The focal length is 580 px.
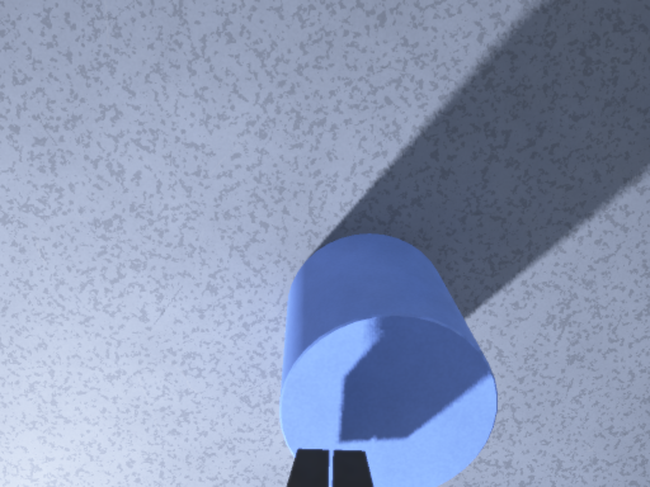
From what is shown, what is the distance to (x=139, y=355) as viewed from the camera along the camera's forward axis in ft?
0.612

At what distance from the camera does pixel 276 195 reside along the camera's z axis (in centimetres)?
17.0

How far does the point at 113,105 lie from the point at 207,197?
3.6cm

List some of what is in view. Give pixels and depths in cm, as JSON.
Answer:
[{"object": "cylinder", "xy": [384, 364], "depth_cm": 12.7}]

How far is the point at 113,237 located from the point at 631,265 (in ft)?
0.524

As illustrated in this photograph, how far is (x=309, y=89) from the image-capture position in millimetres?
160

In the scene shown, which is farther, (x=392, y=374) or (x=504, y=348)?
(x=504, y=348)

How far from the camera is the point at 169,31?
0.506 ft

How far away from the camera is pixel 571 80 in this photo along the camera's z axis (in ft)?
0.529

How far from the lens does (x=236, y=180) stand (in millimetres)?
168

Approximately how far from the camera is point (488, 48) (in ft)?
0.518

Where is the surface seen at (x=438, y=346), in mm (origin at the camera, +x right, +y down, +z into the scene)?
(25, 23, 126)

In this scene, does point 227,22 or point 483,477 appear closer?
point 227,22

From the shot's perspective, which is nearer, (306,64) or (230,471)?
(306,64)

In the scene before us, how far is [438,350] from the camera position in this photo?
0.416 ft

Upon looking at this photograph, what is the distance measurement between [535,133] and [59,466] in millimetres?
190

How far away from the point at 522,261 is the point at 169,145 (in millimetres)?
112

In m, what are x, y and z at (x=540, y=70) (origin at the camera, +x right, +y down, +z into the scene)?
(0.060, -0.048, 0.160)
